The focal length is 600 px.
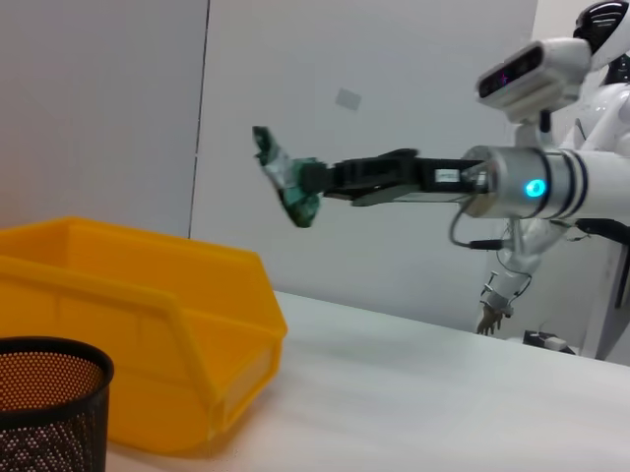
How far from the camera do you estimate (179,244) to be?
511mm

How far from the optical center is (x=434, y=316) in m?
0.78

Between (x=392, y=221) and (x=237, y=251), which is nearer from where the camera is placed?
(x=237, y=251)

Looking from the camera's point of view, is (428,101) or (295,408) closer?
(295,408)

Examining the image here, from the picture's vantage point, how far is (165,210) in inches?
30.05

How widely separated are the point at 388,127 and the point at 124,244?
37.4 centimetres

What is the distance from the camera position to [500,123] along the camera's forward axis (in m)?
0.72

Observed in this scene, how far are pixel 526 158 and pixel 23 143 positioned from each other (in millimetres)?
407

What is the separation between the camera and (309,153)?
780mm

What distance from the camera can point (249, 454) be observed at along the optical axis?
16.86 inches

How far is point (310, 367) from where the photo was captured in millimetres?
584

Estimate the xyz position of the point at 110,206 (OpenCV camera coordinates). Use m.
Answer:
(-0.212, -0.034, 0.646)

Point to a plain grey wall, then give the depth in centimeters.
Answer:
[98, 98], 59.7 centimeters

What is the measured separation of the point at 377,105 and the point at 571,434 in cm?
42.9

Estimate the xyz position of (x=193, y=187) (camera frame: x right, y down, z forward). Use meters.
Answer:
(-0.158, -0.071, 0.824)

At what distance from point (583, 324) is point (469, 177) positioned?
7.013ft

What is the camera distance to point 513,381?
0.61 m

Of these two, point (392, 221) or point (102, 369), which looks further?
point (392, 221)
